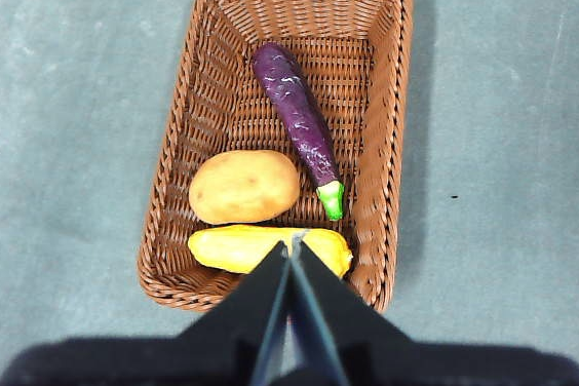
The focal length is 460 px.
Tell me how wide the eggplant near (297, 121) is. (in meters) 0.030 meters
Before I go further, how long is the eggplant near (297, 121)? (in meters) 0.155 meters
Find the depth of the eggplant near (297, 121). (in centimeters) 38.4 centimeters
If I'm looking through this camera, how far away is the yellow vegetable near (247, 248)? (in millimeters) 358 millimeters
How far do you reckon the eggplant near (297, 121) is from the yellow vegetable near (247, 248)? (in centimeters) 11.1 centimeters
